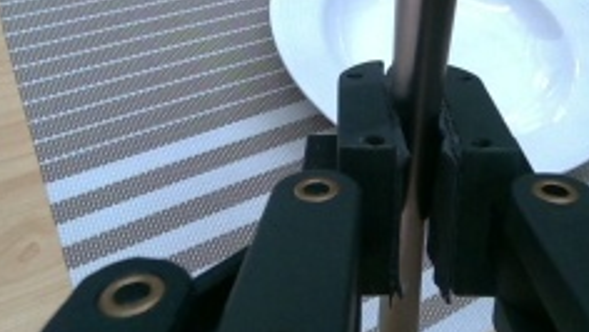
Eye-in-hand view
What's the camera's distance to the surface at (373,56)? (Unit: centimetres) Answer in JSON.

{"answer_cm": 31.2}

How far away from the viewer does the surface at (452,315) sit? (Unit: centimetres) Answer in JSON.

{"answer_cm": 24.4}

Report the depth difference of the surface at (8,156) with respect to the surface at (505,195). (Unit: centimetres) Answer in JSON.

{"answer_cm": 19.4}

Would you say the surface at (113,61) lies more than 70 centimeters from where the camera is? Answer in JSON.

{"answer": false}

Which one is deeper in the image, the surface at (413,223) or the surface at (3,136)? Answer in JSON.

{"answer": "surface at (3,136)"}

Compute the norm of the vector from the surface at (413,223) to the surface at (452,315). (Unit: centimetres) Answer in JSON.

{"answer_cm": 16.7}

